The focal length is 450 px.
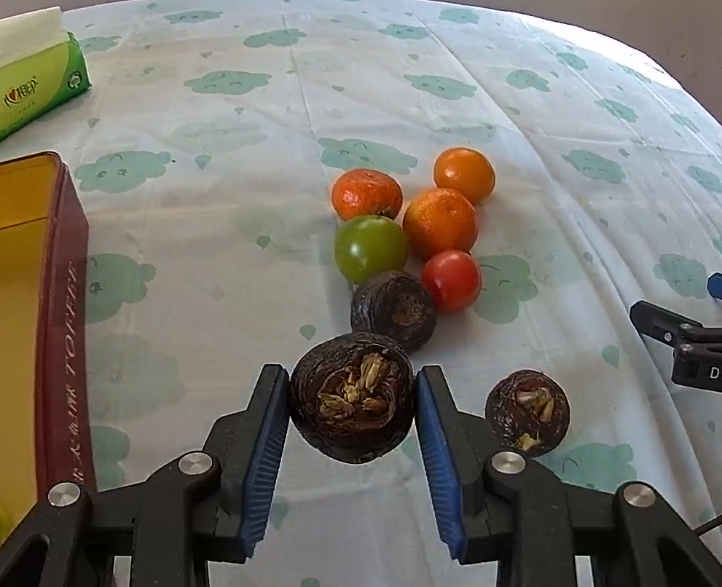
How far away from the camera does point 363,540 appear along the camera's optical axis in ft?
0.520

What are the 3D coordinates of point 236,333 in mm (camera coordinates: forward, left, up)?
(205, 58, -19)

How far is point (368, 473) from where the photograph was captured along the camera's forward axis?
0.176 meters

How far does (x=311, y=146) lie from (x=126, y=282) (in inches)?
6.08

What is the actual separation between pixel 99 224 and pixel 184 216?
0.054 metres

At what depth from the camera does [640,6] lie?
765 millimetres

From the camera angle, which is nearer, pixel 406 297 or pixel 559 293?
pixel 406 297

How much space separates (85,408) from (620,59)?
0.793 metres

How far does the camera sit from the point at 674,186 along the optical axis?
355 millimetres

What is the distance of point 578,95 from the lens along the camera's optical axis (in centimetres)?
42.7

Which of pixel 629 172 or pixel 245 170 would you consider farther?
pixel 629 172

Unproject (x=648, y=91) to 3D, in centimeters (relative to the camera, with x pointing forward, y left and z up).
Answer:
(50.3, -41.8, 28.3)

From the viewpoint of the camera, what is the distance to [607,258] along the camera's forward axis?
0.273 metres

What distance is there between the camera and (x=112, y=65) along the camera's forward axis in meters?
0.338

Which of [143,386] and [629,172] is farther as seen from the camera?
[629,172]

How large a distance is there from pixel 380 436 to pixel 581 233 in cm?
23.9

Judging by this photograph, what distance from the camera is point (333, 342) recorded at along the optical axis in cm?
12.3

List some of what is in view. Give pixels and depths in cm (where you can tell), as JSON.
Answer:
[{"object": "dark brown water chestnut", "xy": [354, 399]}, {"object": "green tissue pack", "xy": [10, 89], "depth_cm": 24.2}, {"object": "red tomato", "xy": [451, 281], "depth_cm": 21.2}]
